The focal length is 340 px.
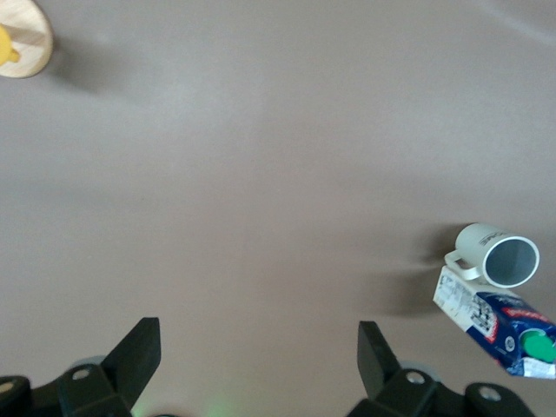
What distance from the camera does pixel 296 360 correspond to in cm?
66.3

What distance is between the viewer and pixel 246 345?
25.91 inches

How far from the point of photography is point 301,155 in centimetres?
57.4

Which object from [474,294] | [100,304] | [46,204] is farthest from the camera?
[100,304]

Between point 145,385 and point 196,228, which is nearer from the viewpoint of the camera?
point 145,385

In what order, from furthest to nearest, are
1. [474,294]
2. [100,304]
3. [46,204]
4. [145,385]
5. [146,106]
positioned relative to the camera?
[100,304]
[46,204]
[146,106]
[474,294]
[145,385]

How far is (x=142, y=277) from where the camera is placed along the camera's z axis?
2.067 feet

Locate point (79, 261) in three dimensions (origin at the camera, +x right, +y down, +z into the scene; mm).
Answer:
(-377, 91, 625)

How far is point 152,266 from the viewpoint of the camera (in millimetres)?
625

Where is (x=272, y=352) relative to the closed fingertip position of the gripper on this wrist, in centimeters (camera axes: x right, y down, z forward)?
(-0.6, 21.3, 49.6)

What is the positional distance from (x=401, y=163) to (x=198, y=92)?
36.1 cm

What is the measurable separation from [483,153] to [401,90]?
17.7 centimetres

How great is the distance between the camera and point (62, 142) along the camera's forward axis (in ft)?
1.891

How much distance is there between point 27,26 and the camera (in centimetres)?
52.7

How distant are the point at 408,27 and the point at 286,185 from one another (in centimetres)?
31.7

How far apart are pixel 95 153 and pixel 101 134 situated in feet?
0.114

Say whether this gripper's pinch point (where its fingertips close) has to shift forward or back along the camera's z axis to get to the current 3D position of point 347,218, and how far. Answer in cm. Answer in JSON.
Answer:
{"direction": "forward", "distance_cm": 43.2}

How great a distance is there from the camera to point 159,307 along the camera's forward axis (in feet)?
2.111

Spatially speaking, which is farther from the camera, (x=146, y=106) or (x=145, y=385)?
(x=146, y=106)

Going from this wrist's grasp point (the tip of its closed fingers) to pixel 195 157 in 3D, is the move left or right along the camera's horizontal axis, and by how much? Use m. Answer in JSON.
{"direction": "left", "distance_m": 0.137}

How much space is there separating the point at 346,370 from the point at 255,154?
18.01 inches

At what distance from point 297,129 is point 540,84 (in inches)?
15.72

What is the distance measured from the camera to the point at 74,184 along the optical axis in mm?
593

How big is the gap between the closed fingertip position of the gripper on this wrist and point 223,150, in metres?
0.451

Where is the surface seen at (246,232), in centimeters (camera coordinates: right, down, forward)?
(-6.2, 3.6, 60.6)

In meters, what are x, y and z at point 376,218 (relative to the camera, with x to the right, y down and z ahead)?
(0.169, 0.011, 0.595)

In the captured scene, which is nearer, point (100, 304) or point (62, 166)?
point (62, 166)
